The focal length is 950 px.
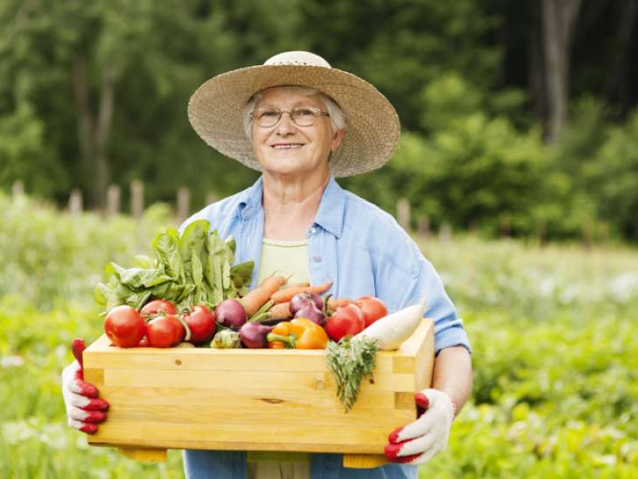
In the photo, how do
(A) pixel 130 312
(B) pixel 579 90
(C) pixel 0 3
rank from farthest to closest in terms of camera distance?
(B) pixel 579 90 > (C) pixel 0 3 > (A) pixel 130 312

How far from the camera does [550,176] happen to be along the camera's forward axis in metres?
23.9

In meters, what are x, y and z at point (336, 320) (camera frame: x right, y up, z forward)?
(0.04, -0.20, 2.34)

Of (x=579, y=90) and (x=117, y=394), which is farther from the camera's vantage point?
(x=579, y=90)

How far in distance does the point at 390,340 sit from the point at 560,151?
24.2m

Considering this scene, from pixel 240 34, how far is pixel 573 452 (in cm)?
2323

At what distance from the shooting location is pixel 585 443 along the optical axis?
4.50 meters

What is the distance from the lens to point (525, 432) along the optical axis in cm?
458

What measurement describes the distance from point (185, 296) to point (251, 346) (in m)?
0.32

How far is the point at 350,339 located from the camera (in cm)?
223

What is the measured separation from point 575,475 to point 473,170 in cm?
1925

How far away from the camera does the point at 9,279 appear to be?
8260mm

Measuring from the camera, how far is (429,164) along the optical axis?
23.8m

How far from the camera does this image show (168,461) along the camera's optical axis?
14.3 ft

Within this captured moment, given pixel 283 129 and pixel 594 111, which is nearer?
pixel 283 129

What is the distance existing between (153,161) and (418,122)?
7.95 meters

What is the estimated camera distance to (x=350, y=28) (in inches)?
1144

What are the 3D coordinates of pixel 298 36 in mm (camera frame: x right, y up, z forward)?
(-612, 5951, 27744)

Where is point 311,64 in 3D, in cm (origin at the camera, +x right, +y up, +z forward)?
(-2, 50, 271)

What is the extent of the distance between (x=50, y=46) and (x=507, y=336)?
62.5ft

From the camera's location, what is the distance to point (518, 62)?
3423cm

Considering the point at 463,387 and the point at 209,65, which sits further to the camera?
the point at 209,65

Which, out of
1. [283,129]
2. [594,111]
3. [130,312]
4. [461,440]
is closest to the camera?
[130,312]
